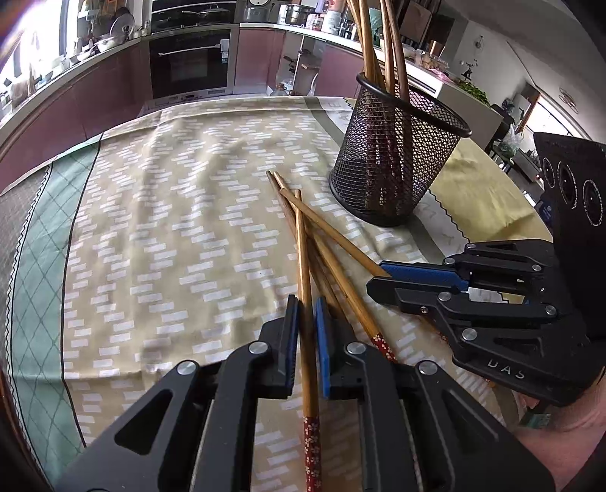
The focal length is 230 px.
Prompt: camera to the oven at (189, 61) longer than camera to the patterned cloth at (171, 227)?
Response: Yes.

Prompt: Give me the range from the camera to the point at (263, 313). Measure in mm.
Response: 123 mm.

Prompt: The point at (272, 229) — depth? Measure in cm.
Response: 15.7 cm.

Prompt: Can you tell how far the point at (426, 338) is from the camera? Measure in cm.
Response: 13.0 cm.

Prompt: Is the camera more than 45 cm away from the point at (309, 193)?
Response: No.

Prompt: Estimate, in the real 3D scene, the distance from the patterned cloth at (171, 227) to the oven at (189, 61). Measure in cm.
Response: 232.3 cm.

